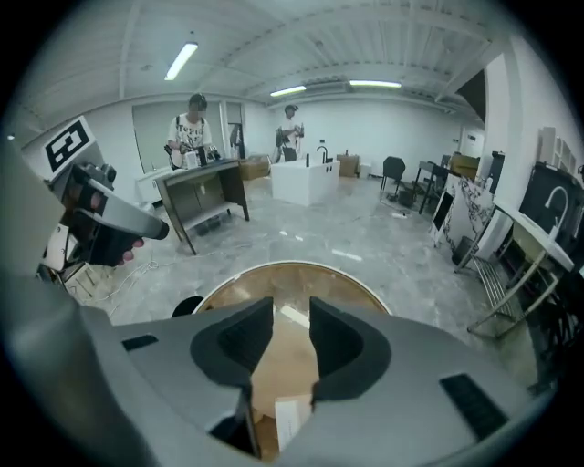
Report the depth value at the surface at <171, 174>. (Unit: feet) 2.7 ft
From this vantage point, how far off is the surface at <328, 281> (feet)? 1.5 ft
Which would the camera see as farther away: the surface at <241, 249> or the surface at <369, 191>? the surface at <369, 191>
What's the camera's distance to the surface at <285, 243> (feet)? 4.2 ft
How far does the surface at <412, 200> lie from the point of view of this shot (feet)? 6.2 ft
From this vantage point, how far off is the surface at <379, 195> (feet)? 8.0 ft
